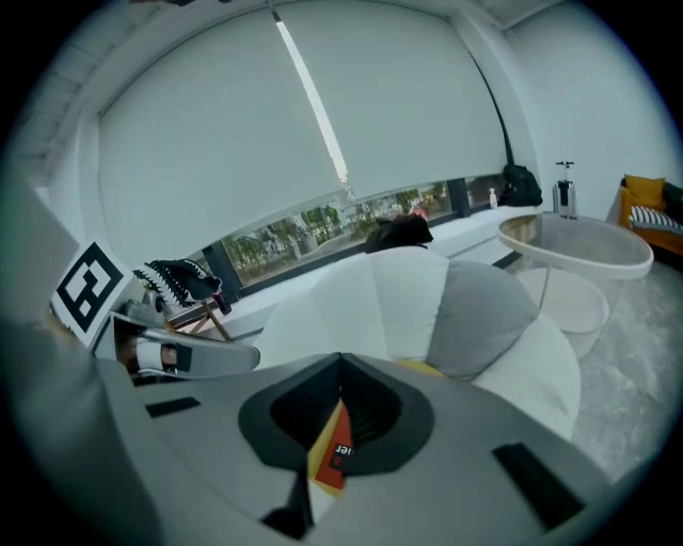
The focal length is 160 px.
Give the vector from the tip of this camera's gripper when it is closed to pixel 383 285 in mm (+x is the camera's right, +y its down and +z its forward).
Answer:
(132, -18, 396)

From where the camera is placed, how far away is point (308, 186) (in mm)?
721

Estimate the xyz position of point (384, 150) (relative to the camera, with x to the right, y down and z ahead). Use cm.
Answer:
(21.2, -65.1, 71.1)

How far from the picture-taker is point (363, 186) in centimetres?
73.1

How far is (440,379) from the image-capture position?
0.066 metres

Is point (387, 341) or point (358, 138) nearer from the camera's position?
point (387, 341)

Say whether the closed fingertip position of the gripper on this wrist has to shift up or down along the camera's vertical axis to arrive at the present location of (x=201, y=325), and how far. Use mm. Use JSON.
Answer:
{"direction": "down", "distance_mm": 173}

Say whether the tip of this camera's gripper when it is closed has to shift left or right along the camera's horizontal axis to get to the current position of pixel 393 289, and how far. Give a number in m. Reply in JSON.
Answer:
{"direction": "right", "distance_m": 0.158}

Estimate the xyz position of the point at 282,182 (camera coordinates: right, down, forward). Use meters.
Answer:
(-0.303, -0.447, 0.693)

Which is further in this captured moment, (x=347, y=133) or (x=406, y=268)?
(x=347, y=133)

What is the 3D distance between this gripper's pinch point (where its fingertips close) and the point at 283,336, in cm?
46.8

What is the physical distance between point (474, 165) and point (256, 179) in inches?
56.83

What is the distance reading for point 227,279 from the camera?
80.7 centimetres

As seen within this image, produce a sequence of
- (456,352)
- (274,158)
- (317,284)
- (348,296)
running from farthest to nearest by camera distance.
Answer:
(274,158), (317,284), (348,296), (456,352)

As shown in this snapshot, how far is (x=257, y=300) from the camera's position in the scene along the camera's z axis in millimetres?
783

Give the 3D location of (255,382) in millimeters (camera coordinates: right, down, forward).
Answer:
(-42, 51, 62)

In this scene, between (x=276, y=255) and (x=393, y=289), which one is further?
(x=276, y=255)

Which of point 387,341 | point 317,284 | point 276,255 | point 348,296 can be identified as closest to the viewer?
point 387,341

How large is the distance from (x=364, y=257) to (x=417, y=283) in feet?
0.687

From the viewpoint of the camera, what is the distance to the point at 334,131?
640 millimetres

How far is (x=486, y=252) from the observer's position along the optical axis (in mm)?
813

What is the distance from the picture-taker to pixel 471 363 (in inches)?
11.68

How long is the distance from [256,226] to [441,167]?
1167 millimetres

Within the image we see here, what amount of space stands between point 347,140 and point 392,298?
777 mm

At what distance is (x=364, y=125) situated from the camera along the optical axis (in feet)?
2.141

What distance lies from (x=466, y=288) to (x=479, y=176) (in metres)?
1.293

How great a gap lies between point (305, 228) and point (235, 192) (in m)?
0.429
